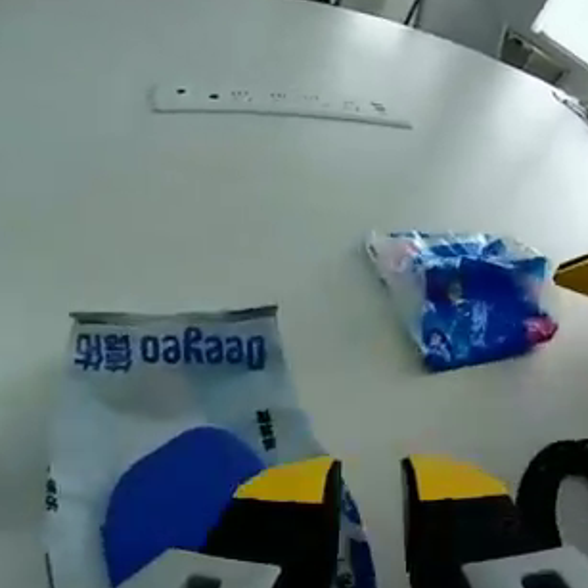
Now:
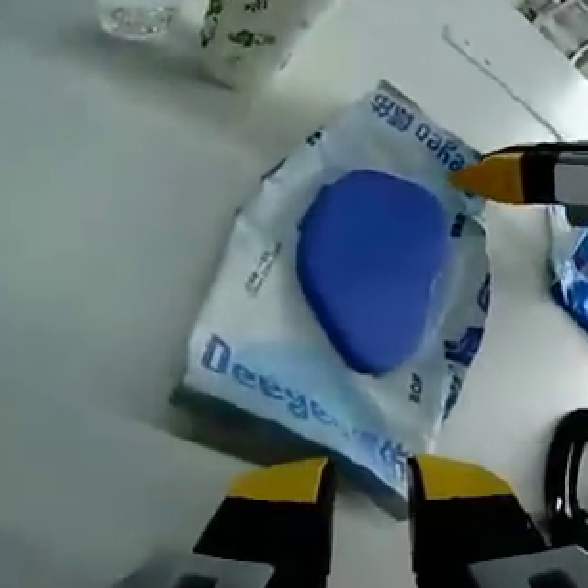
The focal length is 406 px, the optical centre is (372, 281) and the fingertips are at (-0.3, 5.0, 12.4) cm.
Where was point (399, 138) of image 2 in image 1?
[133, 380]
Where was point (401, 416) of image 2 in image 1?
out of view
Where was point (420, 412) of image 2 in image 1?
out of view
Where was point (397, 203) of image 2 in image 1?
[186, 468]
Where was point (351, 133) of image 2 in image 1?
[82, 429]
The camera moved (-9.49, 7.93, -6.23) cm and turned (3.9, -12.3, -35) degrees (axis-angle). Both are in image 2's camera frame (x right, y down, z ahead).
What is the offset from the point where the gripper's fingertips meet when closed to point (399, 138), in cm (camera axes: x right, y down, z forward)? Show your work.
In image 1: (133, 380)
Lens distortion: too large to triangulate
Depth ≈ 22.7 cm
Right of the camera ≈ 1.6 cm
Down from the camera ≈ -8.4 cm
From the fingertips = (right, down, depth) − fingertips = (1.6, -8.4, 22.7) − (-0.3, 5.0, 12.4) = (1.9, -13.4, 10.3) cm
Is that point where the fingertips would close? no
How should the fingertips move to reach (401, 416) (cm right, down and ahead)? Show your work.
In image 1: out of view, so can't triangulate
Depth ≈ 15.9 cm
Right of the camera ≈ 1.2 cm
Down from the camera ≈ 5.5 cm
From the fingertips = (right, down, depth) − fingertips = (1.2, 5.5, 15.9) − (-0.3, 5.0, 12.4) = (1.5, 0.5, 3.5) cm
Is that point where the fingertips would close? no
